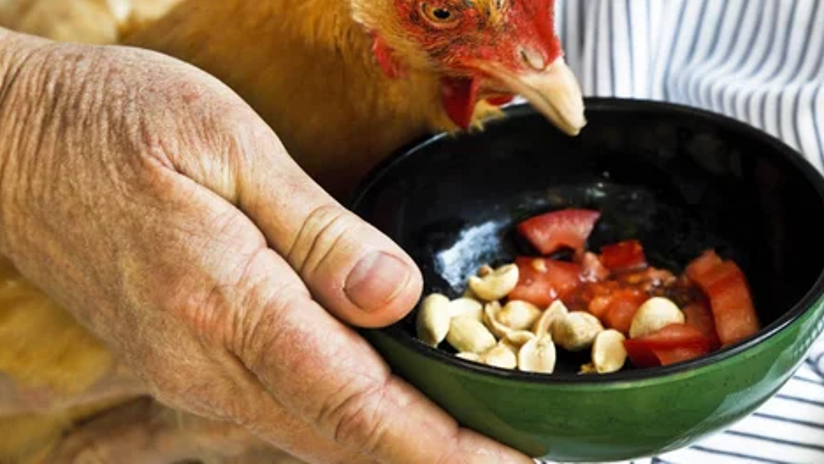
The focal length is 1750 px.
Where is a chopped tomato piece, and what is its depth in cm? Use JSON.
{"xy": [730, 301], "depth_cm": 49.9}
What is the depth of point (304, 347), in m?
0.441
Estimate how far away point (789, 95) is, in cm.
59.9
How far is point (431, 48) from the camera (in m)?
0.472
